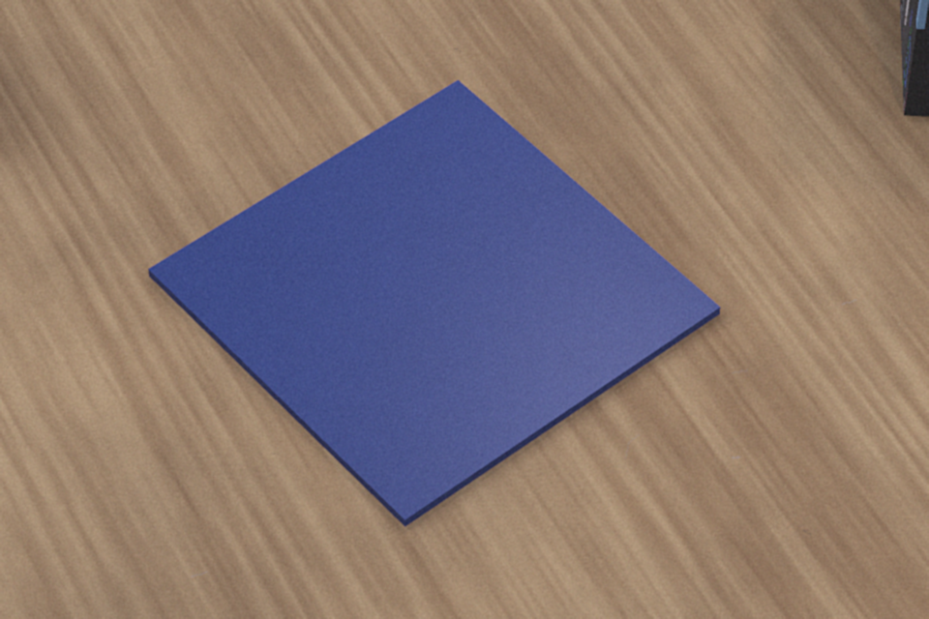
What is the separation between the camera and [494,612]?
0.809 meters

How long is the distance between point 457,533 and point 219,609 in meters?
0.062

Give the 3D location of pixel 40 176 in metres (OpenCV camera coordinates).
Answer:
(-0.114, -0.036, 0.899)

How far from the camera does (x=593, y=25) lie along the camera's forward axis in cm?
93.5

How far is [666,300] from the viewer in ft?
2.846

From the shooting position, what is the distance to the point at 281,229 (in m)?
0.883

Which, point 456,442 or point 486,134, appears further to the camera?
point 486,134

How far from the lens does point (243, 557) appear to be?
81.9 centimetres

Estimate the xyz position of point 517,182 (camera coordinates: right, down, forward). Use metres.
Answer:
(0.014, -0.034, 0.894)

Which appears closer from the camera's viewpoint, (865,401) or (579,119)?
(865,401)

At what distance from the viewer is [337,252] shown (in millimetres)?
878

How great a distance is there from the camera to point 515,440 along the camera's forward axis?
838 millimetres

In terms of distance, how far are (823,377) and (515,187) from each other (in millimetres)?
100

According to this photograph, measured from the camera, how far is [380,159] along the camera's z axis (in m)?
0.899

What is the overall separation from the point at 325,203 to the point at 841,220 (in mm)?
137

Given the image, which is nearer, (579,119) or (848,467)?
(848,467)

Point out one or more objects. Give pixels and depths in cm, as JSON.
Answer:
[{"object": "tile", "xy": [433, 299], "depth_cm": 86.8}]

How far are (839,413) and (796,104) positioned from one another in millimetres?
107
